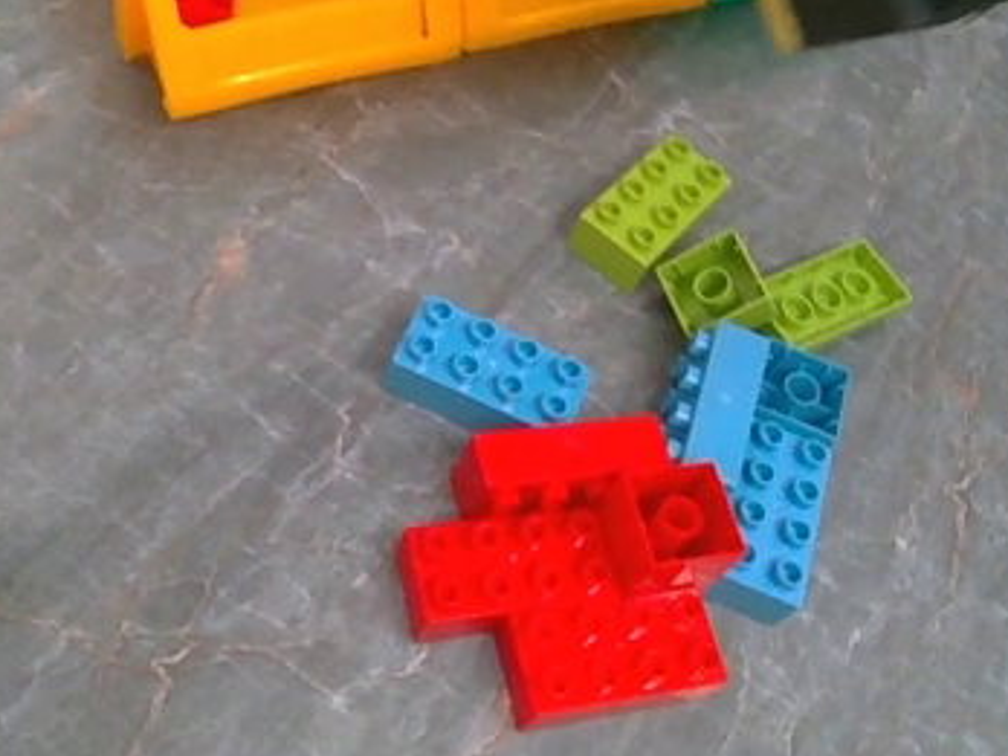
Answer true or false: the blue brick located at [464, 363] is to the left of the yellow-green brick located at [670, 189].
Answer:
true
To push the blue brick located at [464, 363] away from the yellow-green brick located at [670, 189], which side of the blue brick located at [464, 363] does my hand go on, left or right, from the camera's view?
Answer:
right
